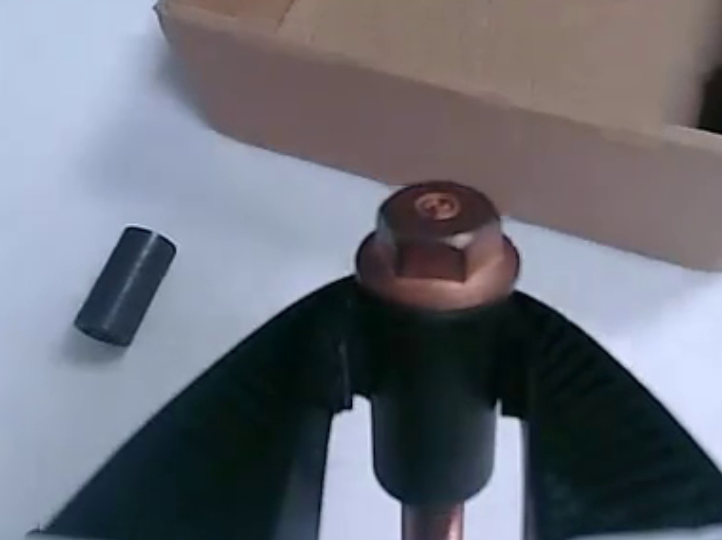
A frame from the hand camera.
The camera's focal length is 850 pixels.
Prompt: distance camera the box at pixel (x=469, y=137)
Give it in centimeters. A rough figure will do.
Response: Looks like 25 cm.

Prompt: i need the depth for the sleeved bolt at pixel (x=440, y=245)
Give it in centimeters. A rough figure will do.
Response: 11 cm from the camera.

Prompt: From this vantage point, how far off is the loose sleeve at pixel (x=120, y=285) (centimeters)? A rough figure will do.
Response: Estimated at 26 cm.

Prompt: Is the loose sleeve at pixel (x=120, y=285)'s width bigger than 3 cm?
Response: No.

